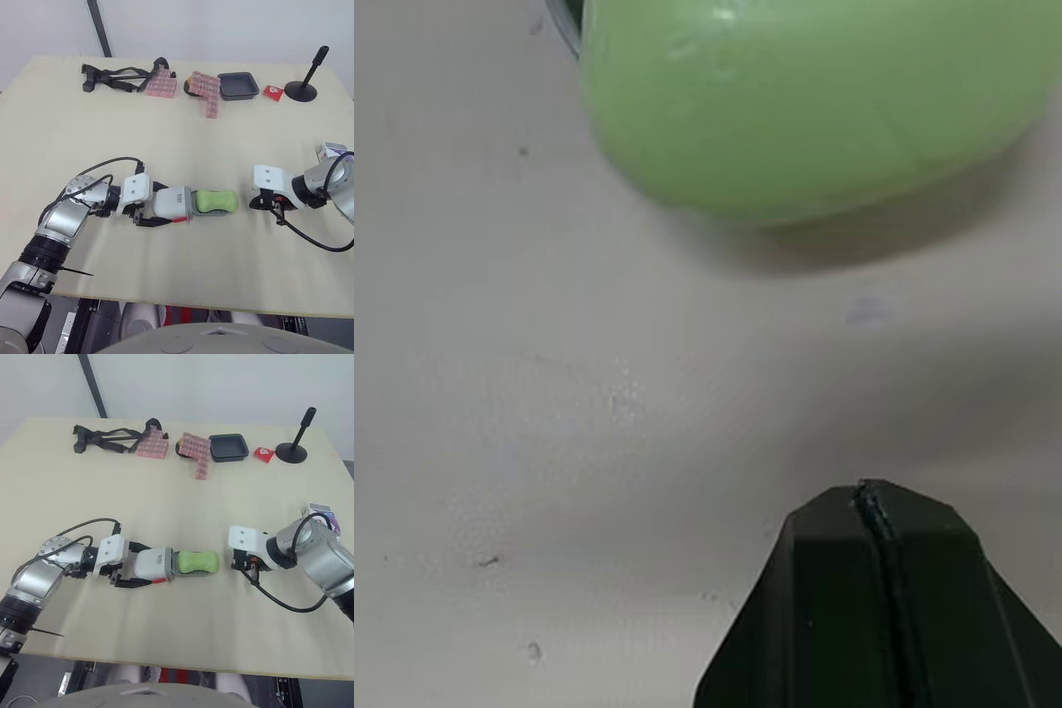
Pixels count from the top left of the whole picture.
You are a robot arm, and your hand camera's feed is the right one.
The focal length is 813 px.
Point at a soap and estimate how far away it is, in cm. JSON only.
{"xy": [821, 67], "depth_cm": 7.5}
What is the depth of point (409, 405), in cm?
11.2
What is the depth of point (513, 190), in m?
0.11
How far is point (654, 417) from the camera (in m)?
0.11
